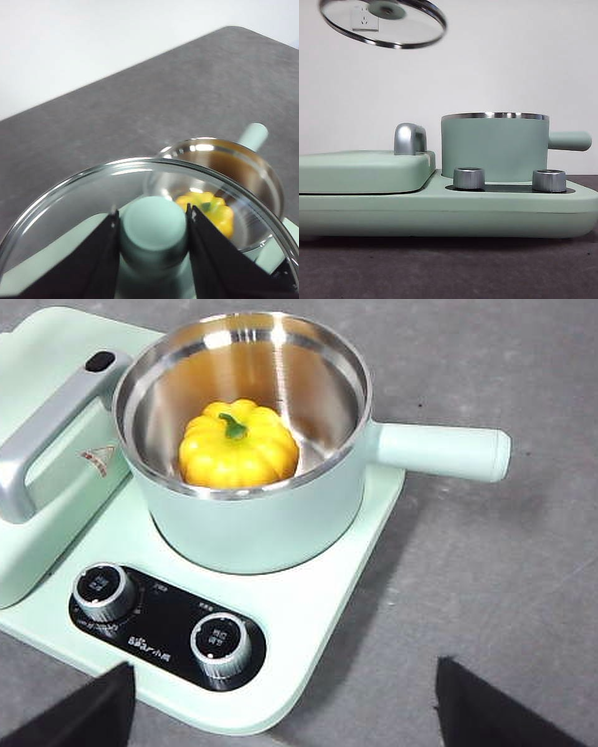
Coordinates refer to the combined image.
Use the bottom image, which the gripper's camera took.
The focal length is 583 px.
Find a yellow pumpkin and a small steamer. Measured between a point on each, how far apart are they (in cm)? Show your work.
Yellow pumpkin: at (238, 444), depth: about 37.6 cm
Small steamer: at (246, 515), depth: about 32.4 cm
Difference in the image plane: about 4.8 cm
Depth difference = 37.6 - 32.4 = 5.2 cm
Distance = sqrt(difference in the image plane^2 + depth difference^2) = sqrt(4.8^2 + 5.2^2) = 7.1 cm
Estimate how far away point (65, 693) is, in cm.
40.0
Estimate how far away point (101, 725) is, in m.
0.10
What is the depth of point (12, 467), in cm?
35.6
